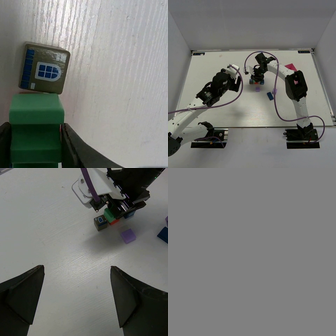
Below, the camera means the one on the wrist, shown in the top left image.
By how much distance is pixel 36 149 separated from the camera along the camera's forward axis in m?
0.122

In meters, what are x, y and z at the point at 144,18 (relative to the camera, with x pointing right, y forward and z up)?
(0.044, 0.182, 0.049)

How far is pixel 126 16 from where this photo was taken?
0.584 feet

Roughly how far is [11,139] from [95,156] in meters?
0.058

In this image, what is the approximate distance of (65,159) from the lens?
113 mm

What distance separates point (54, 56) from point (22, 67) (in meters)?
0.022

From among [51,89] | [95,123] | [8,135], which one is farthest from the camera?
[95,123]

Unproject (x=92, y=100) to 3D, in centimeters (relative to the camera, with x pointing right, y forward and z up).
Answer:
(0.7, 18.8, -1.4)

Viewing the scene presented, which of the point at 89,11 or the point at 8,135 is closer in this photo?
the point at 8,135

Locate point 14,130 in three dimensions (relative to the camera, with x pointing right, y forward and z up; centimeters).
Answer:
(-4.2, 12.8, -2.8)

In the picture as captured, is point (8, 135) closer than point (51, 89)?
Yes

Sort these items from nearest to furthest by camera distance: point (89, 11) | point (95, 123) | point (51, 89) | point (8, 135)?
1. point (8, 135)
2. point (51, 89)
3. point (89, 11)
4. point (95, 123)

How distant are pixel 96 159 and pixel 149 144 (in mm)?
141

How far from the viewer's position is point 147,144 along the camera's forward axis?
0.701ft

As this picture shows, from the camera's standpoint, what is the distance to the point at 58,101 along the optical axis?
13.3 cm

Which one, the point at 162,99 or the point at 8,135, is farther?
the point at 162,99

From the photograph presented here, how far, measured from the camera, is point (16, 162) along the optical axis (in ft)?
0.393

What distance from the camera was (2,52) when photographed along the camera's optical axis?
16.0 cm

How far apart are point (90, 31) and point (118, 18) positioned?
23 millimetres

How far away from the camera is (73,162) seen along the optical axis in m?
0.085

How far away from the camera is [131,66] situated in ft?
0.621

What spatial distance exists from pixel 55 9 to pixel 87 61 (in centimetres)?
4.6

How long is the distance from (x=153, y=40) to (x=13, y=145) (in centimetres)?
13.4
